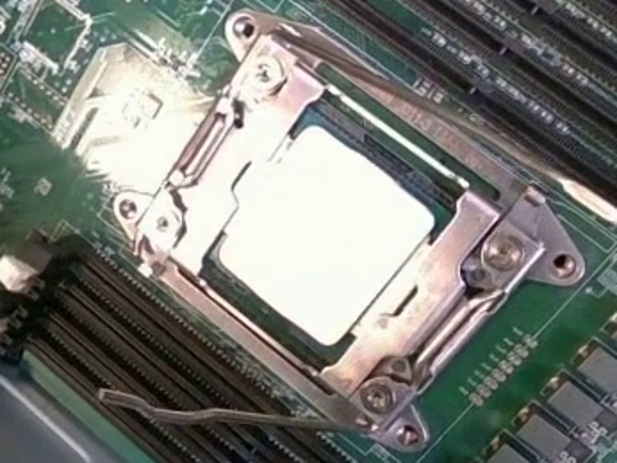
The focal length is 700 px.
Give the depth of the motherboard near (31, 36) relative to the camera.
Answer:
18.6 centimetres
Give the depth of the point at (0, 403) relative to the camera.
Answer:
18.8 centimetres
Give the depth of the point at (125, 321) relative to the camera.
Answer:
18.9 centimetres
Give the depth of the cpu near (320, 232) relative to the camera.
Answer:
16.7 centimetres
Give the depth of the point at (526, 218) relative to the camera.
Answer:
16.2 centimetres
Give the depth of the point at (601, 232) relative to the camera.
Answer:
16.1 centimetres
